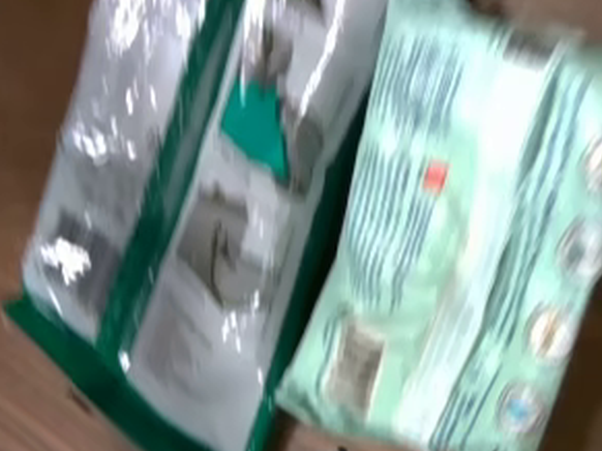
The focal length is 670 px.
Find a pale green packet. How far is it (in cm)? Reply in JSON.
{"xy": [524, 125], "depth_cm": 14.2}
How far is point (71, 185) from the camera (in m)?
0.257
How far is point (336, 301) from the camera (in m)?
0.187
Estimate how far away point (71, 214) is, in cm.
25.9
